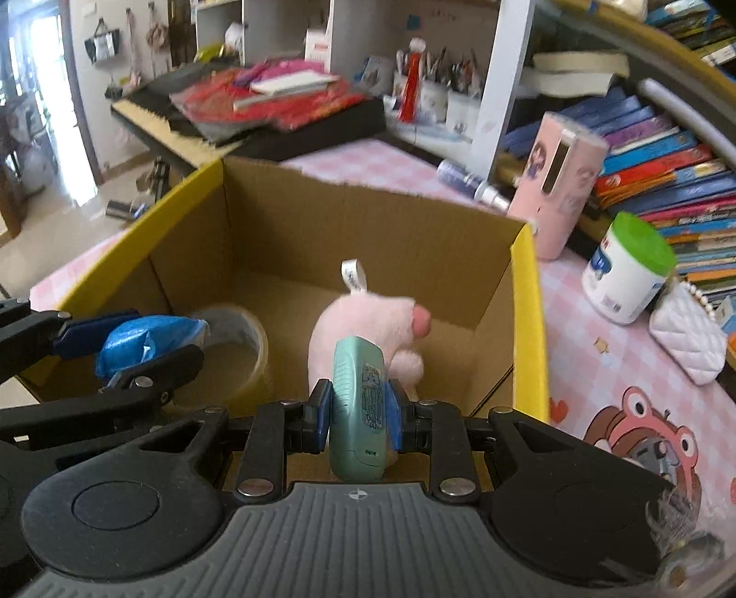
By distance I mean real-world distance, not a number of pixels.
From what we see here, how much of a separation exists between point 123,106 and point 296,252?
995mm

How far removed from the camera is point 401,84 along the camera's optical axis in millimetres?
616

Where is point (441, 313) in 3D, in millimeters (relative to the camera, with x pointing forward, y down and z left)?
(283, 7, -73)

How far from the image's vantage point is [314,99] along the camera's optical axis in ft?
1.641

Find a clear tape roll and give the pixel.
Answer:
(239, 354)

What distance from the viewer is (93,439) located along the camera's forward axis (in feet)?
0.235

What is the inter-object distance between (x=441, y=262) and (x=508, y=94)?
0.957ft

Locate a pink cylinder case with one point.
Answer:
(557,184)

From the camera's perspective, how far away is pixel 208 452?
67 millimetres

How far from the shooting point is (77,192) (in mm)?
1756

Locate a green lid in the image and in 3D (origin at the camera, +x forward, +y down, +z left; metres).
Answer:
[644, 243], at (0.257, -0.064, -0.299)

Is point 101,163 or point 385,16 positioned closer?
point 385,16

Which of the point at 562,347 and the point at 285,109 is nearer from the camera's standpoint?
the point at 562,347

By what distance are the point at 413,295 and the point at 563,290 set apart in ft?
0.648

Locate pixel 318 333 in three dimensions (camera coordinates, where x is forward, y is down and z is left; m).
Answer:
(0.207, 0.017, 0.022)

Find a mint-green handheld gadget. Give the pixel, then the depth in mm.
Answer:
(359,405), 122 mm

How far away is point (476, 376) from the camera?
0.769 ft

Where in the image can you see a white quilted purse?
[690, 341]

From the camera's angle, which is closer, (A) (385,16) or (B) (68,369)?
(B) (68,369)

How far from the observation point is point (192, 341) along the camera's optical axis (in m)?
0.151

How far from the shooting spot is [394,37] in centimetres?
63.2

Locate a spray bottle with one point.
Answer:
[469, 184]

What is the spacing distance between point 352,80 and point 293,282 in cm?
58.1
